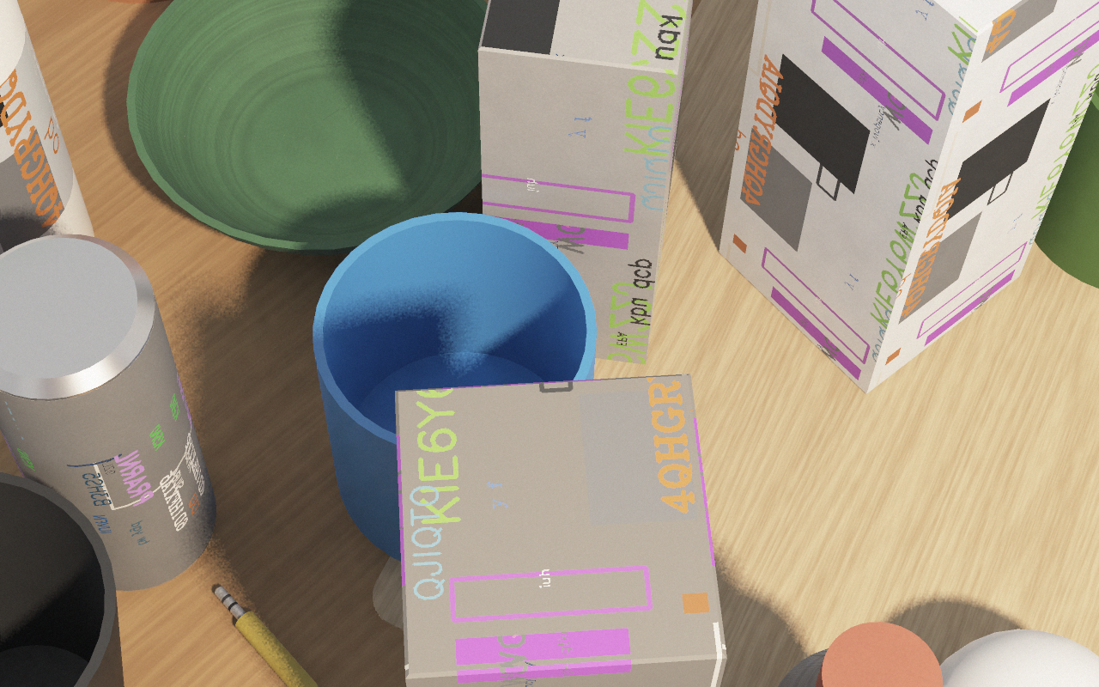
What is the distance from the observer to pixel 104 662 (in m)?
0.522

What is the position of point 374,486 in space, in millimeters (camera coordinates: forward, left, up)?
(594, 53, -44)

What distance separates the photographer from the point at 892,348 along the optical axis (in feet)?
2.130

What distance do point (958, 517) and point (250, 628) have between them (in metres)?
0.234

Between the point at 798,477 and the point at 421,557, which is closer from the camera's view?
the point at 421,557

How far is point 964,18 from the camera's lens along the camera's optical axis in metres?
0.507

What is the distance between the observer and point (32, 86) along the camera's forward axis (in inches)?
23.91

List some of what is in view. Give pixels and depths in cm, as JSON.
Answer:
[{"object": "plug", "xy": [266, 643], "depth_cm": 61.1}, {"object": "box", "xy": [587, 142], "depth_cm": 56.8}]

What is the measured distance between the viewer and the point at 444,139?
714 mm

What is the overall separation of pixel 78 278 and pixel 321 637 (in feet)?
0.505

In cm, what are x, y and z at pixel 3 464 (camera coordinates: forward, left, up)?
(65.1, 18.3, -4.0)

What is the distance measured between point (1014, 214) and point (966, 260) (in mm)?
22

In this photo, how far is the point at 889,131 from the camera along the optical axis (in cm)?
56.3

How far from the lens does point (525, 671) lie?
407 mm

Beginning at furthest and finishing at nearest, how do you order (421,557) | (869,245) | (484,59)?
(869,245) → (484,59) → (421,557)

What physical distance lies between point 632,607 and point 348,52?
0.373 metres

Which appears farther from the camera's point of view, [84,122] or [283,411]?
[84,122]

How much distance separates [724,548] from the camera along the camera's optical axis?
25.07 inches
